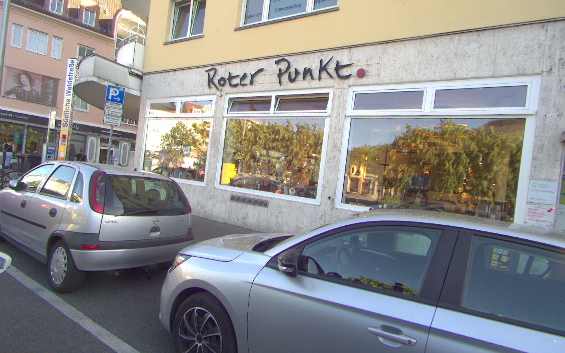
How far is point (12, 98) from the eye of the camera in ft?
68.5

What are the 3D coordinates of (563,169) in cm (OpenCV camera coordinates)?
(438, -22, 455)

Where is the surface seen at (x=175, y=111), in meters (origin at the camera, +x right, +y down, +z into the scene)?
(-3.43, -2.21, 9.21)

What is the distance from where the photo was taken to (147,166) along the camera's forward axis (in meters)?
10.3

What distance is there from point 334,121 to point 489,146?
837 cm

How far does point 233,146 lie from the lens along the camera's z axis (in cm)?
862

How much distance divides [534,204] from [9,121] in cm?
2917

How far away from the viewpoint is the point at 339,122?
21.1 ft

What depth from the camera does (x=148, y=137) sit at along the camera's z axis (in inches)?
402

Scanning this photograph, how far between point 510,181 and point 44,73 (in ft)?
94.9

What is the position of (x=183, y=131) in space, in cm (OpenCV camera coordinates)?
(-398, -201, 1153)

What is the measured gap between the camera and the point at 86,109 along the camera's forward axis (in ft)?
77.6

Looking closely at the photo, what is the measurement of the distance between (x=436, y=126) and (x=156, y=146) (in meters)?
8.94

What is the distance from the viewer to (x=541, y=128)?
4712mm

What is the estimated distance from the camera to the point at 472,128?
6.17 meters

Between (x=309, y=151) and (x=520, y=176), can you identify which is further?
(x=309, y=151)

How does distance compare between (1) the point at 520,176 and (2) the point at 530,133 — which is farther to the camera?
(1) the point at 520,176

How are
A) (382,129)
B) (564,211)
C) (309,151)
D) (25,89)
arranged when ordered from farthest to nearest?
(25,89) → (309,151) → (382,129) → (564,211)

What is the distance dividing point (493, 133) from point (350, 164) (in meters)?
7.78

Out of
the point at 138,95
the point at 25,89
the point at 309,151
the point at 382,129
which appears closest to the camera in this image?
the point at 138,95

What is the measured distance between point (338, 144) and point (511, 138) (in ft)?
15.9

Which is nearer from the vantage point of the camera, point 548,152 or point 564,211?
point 548,152

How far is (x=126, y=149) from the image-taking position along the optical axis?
25595 millimetres
